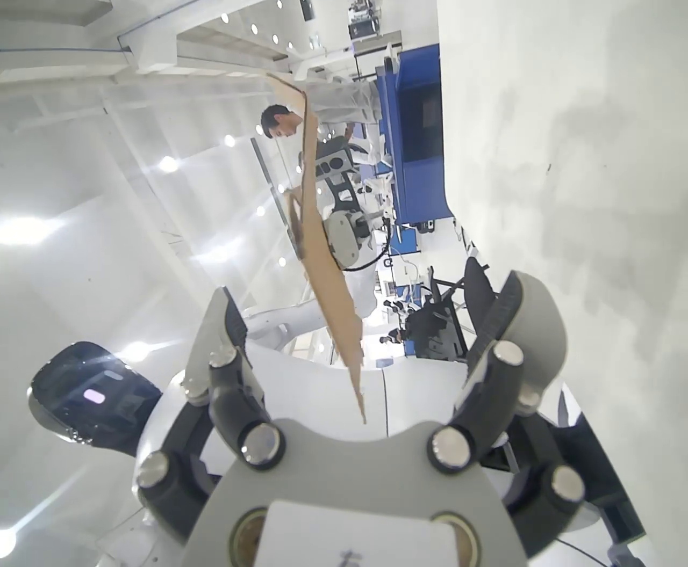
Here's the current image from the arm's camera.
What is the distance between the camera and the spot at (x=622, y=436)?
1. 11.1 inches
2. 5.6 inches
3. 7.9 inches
3
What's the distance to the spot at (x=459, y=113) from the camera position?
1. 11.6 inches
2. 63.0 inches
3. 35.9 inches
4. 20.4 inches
4
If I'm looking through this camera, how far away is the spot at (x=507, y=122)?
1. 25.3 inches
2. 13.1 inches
2
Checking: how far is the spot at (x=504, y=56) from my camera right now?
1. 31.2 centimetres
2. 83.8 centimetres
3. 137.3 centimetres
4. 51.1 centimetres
1
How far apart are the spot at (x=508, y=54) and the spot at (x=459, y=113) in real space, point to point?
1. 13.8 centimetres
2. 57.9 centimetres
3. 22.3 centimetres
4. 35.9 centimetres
3
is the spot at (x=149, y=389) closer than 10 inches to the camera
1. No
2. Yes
1
